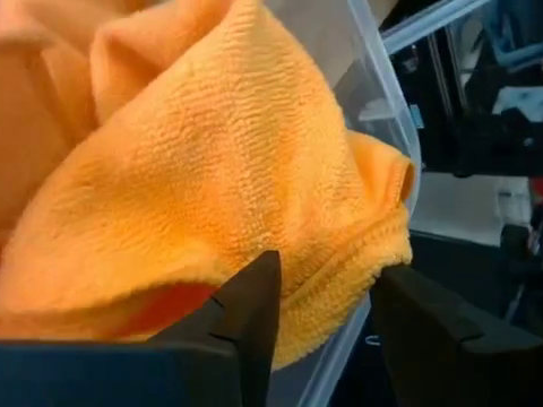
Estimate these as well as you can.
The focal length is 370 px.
How far is the point at (456,312) from where the picture was taken? (Unit: centimeters) A rough figure will do. Just the number. 7
Range to the point at (395,284)? (Unit: centimeters) A rough figure will do. Just the number. 8
How far away from the viewer does the point at (87,382) sit? (Unit: centimeters) A rough figure will do. Just the number. 4
Is the point at (37,378) nearer to the point the photo was taken from than the point at (437,93)? yes
Guess how far the point at (59,349) is from the lens. (Unit: centimeters) A rough figure will do. Just the number. 3
